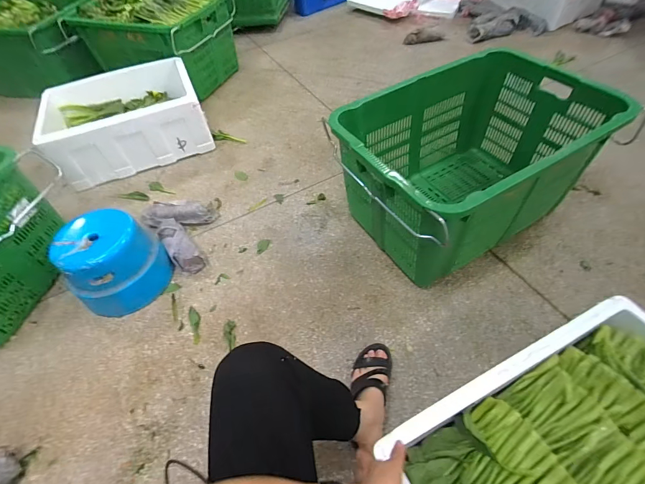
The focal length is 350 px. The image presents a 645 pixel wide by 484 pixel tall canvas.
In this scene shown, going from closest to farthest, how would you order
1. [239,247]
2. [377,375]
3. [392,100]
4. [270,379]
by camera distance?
[270,379] < [377,375] < [392,100] < [239,247]

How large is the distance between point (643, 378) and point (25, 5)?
2819 mm

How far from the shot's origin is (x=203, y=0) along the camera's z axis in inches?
64.56

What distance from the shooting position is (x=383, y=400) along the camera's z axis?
29.34 inches

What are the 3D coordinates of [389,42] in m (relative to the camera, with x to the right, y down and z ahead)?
(0.401, -1.196, 2.079)

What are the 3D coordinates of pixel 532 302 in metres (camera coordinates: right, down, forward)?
(0.576, 0.168, 0.933)

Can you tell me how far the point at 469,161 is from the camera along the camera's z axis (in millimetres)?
1335

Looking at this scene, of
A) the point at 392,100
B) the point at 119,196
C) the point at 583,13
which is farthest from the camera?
the point at 583,13

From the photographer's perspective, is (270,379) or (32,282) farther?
(32,282)

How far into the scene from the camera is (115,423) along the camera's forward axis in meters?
0.835

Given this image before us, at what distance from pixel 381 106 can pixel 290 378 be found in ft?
2.663

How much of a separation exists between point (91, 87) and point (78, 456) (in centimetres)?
142.0

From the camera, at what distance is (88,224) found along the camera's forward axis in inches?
38.82

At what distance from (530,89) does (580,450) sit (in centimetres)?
102.9

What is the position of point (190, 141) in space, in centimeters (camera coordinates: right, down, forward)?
(-54.2, -41.2, 144.4)

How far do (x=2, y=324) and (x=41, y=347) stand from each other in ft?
0.395

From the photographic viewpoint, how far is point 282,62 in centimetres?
202.0

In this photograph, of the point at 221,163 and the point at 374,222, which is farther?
the point at 221,163

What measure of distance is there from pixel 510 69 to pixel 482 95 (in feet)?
0.345

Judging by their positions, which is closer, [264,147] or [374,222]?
[374,222]

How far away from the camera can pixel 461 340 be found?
882 mm

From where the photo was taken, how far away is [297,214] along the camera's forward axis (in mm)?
1222

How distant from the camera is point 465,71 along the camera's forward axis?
3.529 feet
